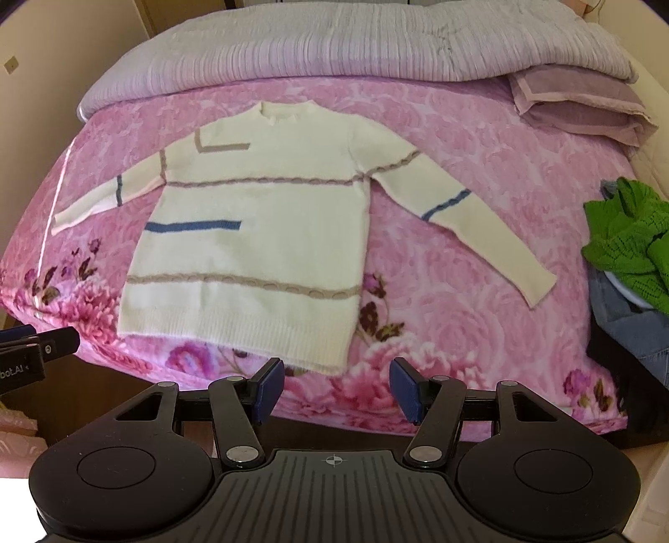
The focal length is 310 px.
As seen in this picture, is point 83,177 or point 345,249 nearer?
point 345,249

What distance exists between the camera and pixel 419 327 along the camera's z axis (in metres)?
0.440

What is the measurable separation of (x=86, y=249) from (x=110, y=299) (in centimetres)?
18.5

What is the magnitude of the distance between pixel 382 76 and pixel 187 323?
77.6 cm

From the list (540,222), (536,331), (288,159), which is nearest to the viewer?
(536,331)

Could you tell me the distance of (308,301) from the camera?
465 millimetres

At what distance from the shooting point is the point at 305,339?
442 millimetres

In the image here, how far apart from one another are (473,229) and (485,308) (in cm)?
14.8

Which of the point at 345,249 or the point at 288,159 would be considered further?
the point at 288,159

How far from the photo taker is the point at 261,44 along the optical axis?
26.61 inches

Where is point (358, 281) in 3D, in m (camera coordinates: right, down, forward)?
(0.036, -0.017, 0.474)

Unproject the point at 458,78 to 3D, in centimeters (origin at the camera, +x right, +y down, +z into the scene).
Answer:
(33.5, -57.8, 65.0)

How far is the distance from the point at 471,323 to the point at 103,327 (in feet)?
2.120

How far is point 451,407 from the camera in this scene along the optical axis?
0.256 ft

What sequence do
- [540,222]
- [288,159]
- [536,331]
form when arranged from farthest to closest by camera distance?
[288,159], [540,222], [536,331]

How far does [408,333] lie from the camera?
43.8 centimetres

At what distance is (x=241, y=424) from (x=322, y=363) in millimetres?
364

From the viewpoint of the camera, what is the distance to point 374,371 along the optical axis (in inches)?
16.58

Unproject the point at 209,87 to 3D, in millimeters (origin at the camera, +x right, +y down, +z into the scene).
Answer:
(-388, -641, 767)

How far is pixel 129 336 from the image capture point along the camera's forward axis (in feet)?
1.538

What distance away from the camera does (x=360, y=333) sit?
0.444 meters

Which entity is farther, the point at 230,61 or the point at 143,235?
the point at 230,61

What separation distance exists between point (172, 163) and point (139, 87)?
0.498m
